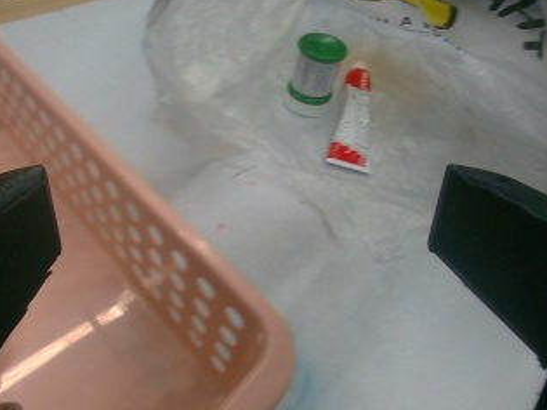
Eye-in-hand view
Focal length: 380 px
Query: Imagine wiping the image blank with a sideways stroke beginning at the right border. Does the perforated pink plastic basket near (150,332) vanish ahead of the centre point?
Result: no
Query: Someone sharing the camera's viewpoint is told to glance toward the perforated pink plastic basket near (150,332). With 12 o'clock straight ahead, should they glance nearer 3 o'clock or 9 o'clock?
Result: 9 o'clock
